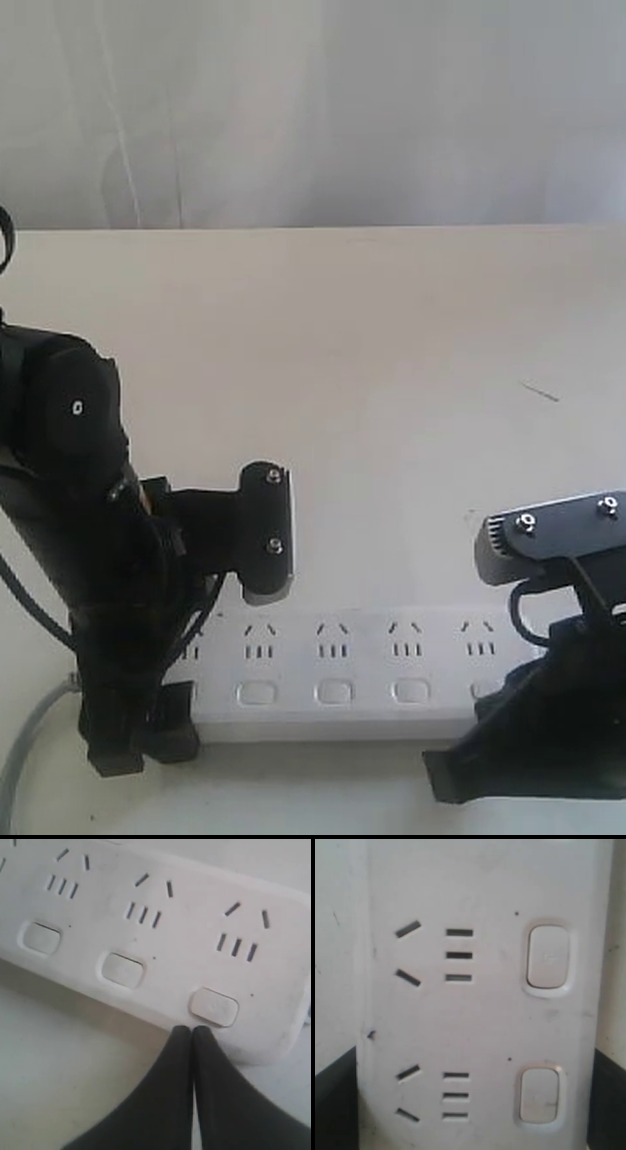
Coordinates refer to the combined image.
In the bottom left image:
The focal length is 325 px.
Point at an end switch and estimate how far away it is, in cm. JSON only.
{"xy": [214, 1006], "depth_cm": 12.0}
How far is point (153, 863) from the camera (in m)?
0.138
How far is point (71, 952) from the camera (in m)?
0.136
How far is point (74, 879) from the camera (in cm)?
14.3
